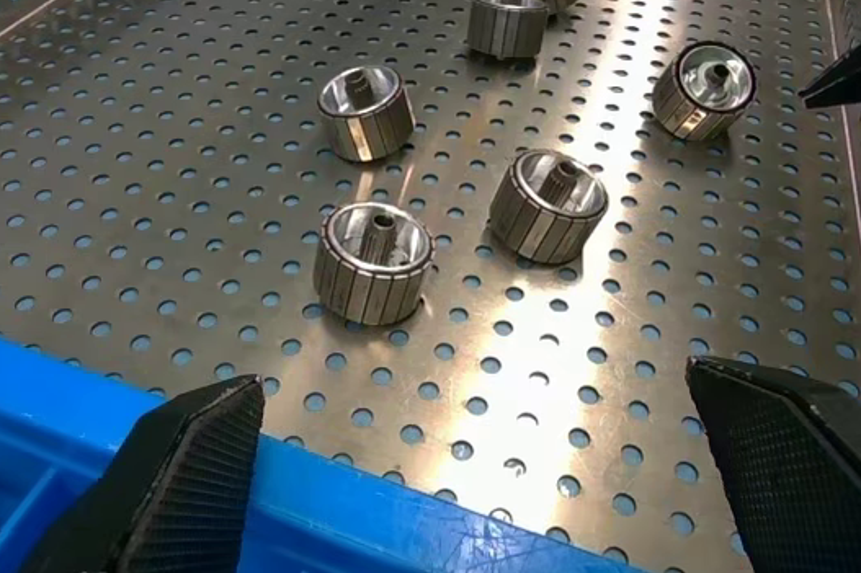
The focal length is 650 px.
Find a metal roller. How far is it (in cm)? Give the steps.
Pixel: (549, 201)
Edges: (523, 256), (571, 159)
Span in pixels = √((571 − 523)² + (256 − 159)²) = 108 px
Physical span ≈ 4.1 cm
Distance = focal length × physical span / span in pixels = 650 × 4.1 / 108 = 24.7 cm
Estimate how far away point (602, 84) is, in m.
0.323
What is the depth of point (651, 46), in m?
0.347
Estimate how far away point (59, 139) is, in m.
0.278
